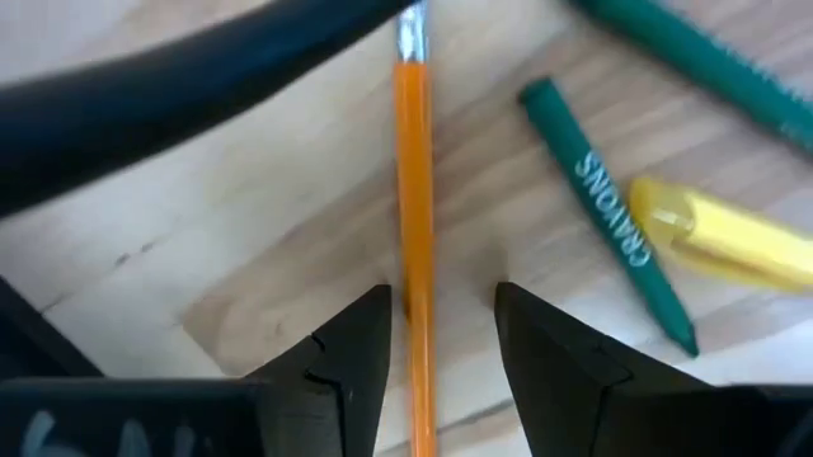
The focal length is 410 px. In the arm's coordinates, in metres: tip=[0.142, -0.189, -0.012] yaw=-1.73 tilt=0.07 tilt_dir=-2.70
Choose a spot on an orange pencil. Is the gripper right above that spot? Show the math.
Orange pencil: pixel (413, 229)
Where the gripper would land: (446, 302)
Offset right in the picture ≈ -0.010 m
Offset up in the picture ≈ 0.023 m
Picture right, in the arm's axes = (cos(yaw), sin(yaw)) = (cos(-1.73), sin(-1.73)) = (-0.159, -0.987)
Picture up, in the arm's axes = (-sin(yaw), cos(yaw)) = (0.987, -0.159)
Move = offset right × picture right + offset up × picture up = -0.010 × (-0.159, -0.987) + 0.023 × (0.987, -0.159) = (0.024, 0.006) m
Target = tip + move = (0.142, -0.189) + (0.024, 0.006) = (0.166, -0.183) m
Length of the move = √(0.024² + 0.006²) = 0.025 m
Lined up (within 0.02 m)? 0.025 ≥ 0.02, so no
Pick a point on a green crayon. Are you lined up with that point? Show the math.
Green crayon: pixel (610, 241)
Where the gripper would land: (446, 302)
Offset right in the picture ≈ 0.038 m
Offset up in the picture ≈ 0.019 m
Picture right, in the arm's axes = (cos(yaw), sin(yaw)) = (cos(-1.73), sin(-1.73)) = (-0.159, -0.987)
Picture up, in the arm's axes = (-sin(yaw), cos(yaw)) = (0.987, -0.159)
Move = offset right × picture right + offset up × picture up = 0.038 × (-0.159, -0.987) + 0.019 × (0.987, -0.159) = (0.013, -0.041) m
Target = tip + move = (0.142, -0.189) + (0.013, -0.041) = (0.155, -0.230) m
Length of the move = √(0.013² + (-0.041)²) = 0.043 m
Lined up (within 0.02 m)? 0.043 ≥ 0.02, so no
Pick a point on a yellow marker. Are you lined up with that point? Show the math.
Yellow marker: pixel (724, 229)
Where the gripper would land: (446, 302)
Offset right in the picture ≈ 0.061 m
Offset up in the picture ≈ 0.024 m
Picture right, in the arm's axes = (cos(yaw), sin(yaw)) = (cos(-1.73), sin(-1.73)) = (-0.159, -0.987)
Picture up, in the arm's axes = (-sin(yaw), cos(yaw)) = (0.987, -0.159)
Move = offset right × picture right + offset up × picture up = 0.061 × (-0.159, -0.987) + 0.024 × (0.987, -0.159) = (0.014, -0.064) m
Target = tip + move = (0.142, -0.189) + (0.014, -0.064) = (0.156, -0.253) m
Length of the move = √(0.014² + (-0.064)²) = 0.066 m
Lined up (within 0.02 m)? 0.066 ≥ 0.02, so no
